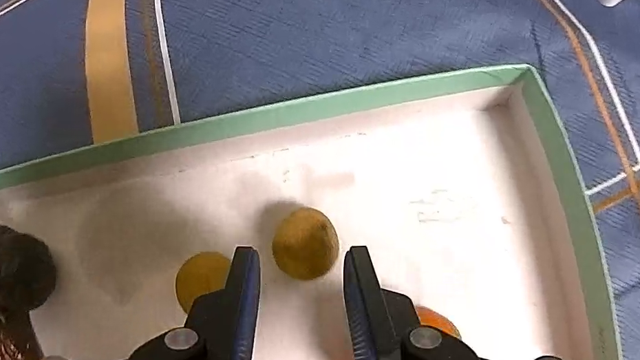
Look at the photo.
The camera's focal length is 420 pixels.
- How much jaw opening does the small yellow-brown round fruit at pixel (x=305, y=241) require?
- 2.4cm
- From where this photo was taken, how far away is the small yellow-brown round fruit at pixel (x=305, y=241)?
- 14.2cm
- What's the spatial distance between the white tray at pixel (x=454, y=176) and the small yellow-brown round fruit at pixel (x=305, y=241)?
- 6.5cm
